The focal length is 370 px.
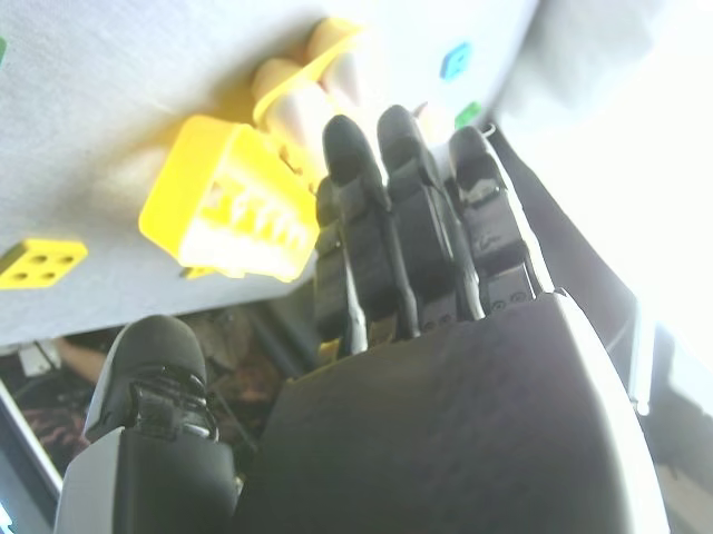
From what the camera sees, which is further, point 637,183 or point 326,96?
point 637,183

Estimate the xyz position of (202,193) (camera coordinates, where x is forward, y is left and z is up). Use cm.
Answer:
(20.4, 9.9, 5.1)

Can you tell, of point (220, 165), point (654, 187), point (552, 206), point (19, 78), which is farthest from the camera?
point (552, 206)

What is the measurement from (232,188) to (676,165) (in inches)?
20.37

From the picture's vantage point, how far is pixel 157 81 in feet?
0.612

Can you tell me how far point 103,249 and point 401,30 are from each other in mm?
281

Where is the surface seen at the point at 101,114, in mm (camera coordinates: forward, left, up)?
(182, 141, 86)

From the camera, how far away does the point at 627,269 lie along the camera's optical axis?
54.9cm

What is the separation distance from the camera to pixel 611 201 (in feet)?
1.752

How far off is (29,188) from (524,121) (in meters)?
0.592

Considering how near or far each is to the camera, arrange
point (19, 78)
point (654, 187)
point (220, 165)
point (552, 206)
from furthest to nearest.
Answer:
1. point (552, 206)
2. point (654, 187)
3. point (220, 165)
4. point (19, 78)

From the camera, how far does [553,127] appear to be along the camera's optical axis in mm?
541

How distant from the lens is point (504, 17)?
0.370m

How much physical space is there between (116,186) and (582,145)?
1.859 ft

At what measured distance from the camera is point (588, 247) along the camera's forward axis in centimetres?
58.5

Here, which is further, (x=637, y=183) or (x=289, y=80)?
(x=637, y=183)

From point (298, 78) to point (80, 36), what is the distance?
10.2cm

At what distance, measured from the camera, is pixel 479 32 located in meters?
0.363

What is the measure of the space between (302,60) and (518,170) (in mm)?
490

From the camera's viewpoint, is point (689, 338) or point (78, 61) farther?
point (689, 338)

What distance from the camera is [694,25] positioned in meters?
0.343

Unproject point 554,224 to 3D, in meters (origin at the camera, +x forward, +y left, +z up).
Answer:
(0.615, -0.290, 0.101)

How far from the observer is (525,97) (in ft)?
1.754
